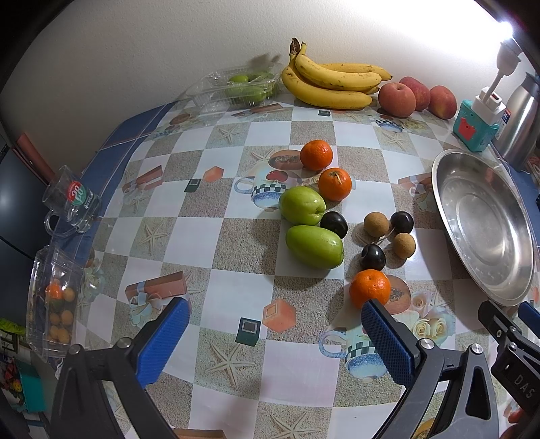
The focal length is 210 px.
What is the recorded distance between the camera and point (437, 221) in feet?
0.643

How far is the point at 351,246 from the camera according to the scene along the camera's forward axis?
0.201m

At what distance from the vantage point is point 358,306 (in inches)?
6.23

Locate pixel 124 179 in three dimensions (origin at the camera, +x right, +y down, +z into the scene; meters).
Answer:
(-0.286, -0.112, 0.310)

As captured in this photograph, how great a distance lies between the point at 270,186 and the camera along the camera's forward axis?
0.809 ft

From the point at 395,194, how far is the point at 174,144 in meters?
0.360

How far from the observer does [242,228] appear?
227 mm

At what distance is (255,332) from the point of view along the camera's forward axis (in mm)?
175

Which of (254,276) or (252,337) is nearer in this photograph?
(252,337)

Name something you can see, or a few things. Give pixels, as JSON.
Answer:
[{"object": "glass mug", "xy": [73, 203]}, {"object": "empty steel basin", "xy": [452, 189]}]

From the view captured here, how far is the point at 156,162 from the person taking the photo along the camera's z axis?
0.306 meters

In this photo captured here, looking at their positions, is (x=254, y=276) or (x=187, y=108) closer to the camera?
(x=254, y=276)

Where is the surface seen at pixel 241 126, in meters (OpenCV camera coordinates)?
(-0.054, -0.186, 0.309)

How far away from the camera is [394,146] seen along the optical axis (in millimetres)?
253

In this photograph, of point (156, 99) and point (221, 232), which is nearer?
point (221, 232)

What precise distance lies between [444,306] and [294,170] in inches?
9.54

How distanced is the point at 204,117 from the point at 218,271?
323 millimetres

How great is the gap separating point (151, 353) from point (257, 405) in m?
0.137
